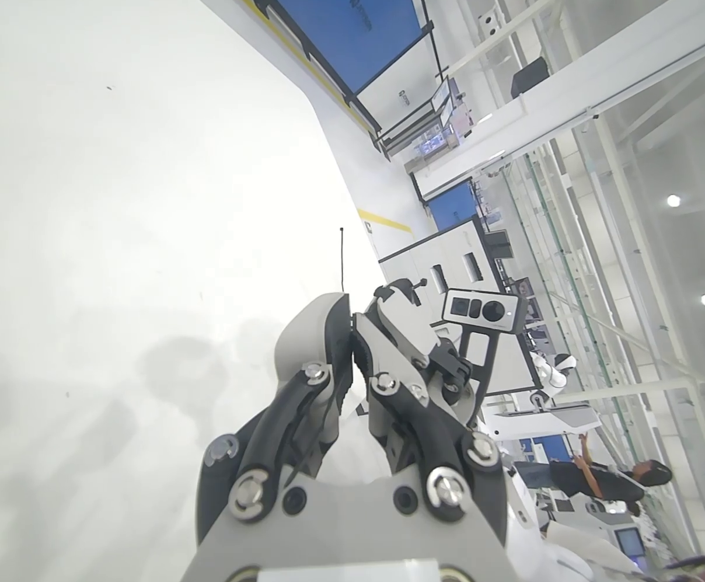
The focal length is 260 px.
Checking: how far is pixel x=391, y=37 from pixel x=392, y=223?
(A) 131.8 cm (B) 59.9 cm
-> (A)
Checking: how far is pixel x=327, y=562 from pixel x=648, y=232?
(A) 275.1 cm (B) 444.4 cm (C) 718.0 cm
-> (B)
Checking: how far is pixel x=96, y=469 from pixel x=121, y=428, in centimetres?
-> 2.0 cm
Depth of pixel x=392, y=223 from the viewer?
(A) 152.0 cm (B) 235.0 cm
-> (B)
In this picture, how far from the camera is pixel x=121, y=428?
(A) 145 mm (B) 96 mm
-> (A)
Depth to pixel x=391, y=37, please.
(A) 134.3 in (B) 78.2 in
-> (B)
